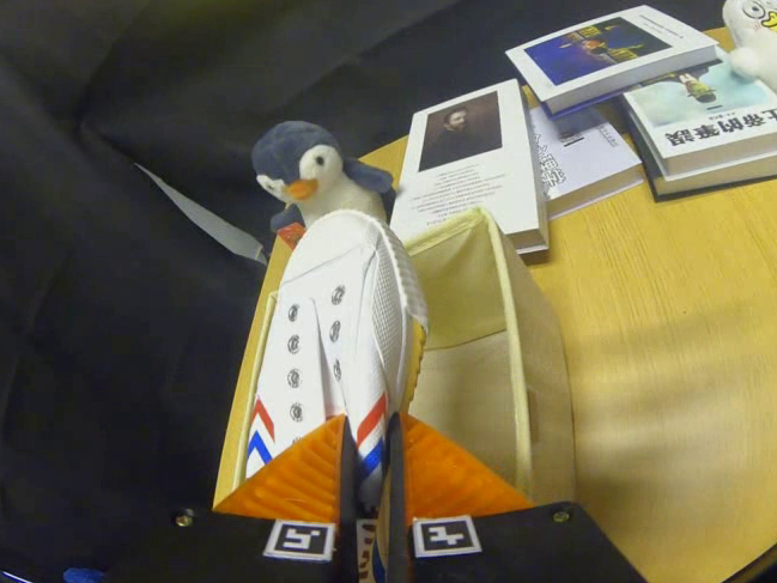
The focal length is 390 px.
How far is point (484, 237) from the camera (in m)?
0.237
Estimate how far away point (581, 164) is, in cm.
36.1
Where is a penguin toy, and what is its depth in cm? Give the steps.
Pixel: (320, 181)
Edges: (256, 178), (379, 169)
Apparent size = sqrt((379 - 256)**2 + (178 - 169)**2) = 123 px
True size ~ 14.5 cm
Depth = focal length * true size / apparent size = 390 * 14.5 / 123 = 46.0 cm
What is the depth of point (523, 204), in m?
0.336
